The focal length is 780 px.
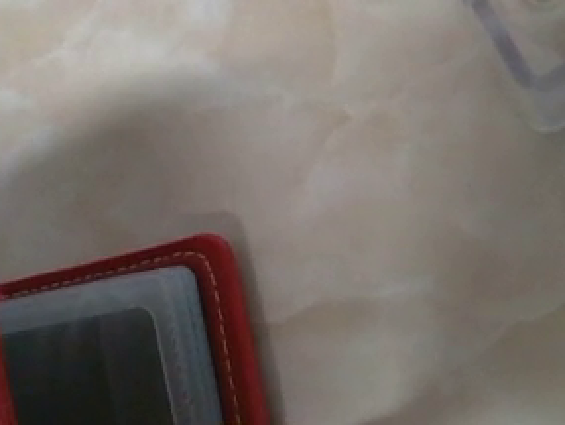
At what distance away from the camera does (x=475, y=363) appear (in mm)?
117

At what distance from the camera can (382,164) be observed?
0.403 ft

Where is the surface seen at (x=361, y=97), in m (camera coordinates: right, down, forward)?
(0.013, -0.018, 0.124)

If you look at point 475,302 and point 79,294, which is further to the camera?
point 79,294

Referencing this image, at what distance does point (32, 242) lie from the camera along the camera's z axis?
16.0 cm

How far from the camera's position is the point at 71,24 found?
0.15 metres

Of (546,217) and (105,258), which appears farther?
(105,258)

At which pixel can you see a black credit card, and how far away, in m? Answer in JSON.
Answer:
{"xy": [87, 390], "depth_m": 0.134}

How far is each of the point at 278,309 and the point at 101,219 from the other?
1.65 inches

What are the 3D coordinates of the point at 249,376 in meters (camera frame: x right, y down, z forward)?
(-0.006, 0.027, 0.131)

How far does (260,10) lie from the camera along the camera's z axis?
0.433ft

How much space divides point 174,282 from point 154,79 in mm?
39

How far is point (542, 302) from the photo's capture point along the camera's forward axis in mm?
112

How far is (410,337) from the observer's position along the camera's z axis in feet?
0.40

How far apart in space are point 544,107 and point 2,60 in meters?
0.11

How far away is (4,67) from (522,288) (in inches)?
4.46

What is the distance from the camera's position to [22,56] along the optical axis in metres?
0.16
